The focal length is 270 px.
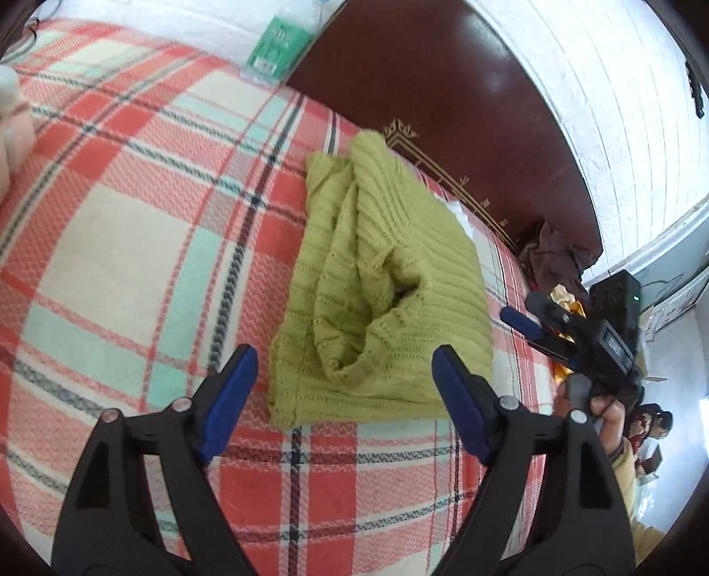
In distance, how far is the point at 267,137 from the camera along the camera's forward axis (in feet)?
0.62

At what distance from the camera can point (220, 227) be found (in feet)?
0.45

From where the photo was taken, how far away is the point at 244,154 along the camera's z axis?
0.546 feet

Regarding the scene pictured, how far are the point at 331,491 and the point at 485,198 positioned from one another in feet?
1.68

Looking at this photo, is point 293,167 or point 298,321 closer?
point 298,321

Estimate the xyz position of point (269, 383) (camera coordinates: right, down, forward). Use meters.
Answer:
(-0.036, 0.048, 0.121)

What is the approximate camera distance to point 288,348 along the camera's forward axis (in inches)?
5.12

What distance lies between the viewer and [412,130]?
1.200ft

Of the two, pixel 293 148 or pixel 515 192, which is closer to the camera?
pixel 293 148

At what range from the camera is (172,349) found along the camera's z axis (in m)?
0.10

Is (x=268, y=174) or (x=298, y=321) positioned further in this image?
(x=268, y=174)

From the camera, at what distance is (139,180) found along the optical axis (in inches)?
4.44

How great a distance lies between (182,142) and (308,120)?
138 millimetres

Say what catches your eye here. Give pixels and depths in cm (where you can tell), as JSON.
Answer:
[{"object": "red plaid bed cover", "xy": [133, 248], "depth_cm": 10.1}, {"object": "dark wooden headboard", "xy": [443, 98], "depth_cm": 31.5}, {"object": "green knit sweater", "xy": [381, 284]}]

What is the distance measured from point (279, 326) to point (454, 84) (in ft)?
1.29

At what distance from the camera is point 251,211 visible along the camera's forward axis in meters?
0.15

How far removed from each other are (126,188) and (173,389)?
0.351 ft

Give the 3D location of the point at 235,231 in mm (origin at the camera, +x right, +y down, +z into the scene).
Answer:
(-60, -27, 140)
